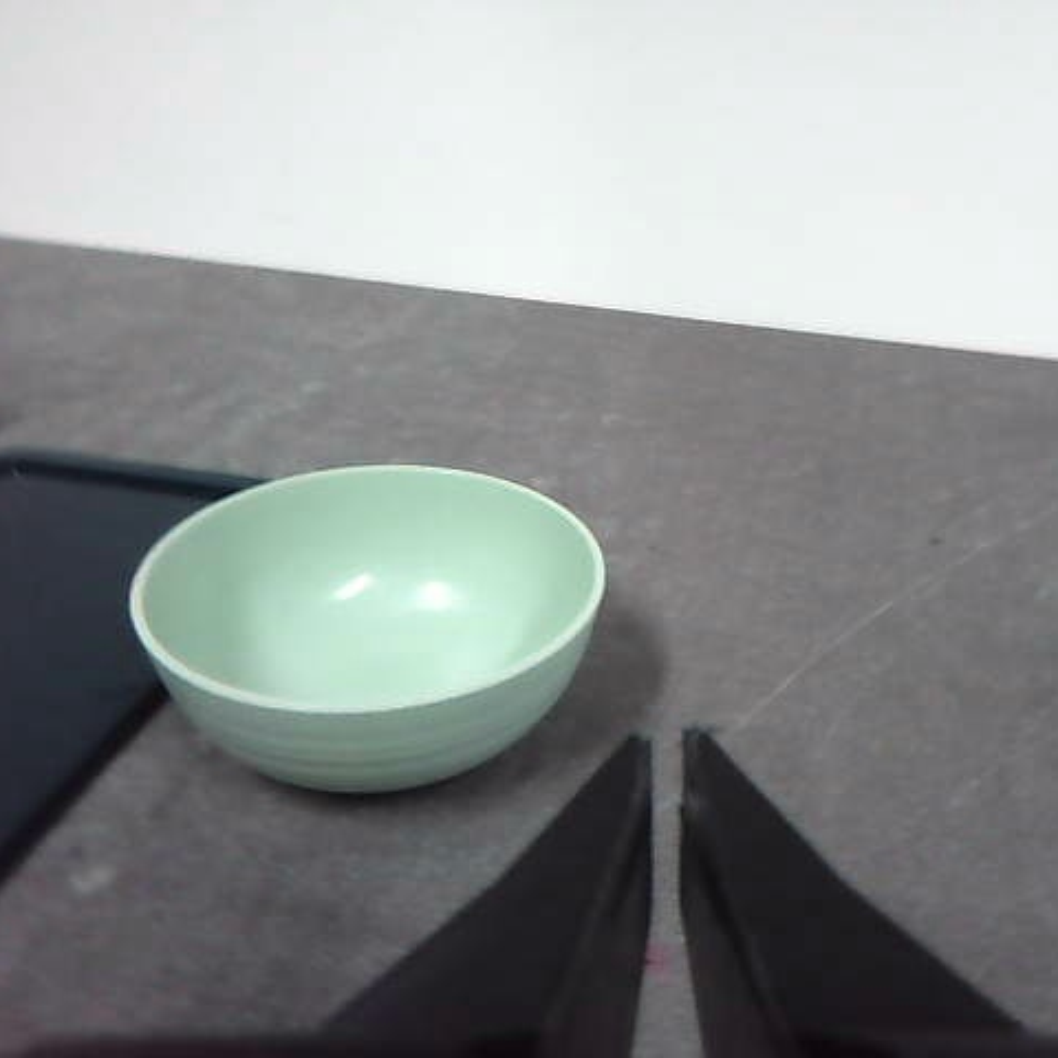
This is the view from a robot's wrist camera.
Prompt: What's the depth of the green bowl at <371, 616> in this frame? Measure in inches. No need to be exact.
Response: 14 in, roughly.

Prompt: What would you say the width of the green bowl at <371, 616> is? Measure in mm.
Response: About 123 mm, judging by the image.

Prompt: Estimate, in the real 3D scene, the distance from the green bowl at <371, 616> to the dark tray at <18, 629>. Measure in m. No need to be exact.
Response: ~0.12 m

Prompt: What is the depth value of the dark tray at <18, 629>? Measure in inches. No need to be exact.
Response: Roughly 14 in.

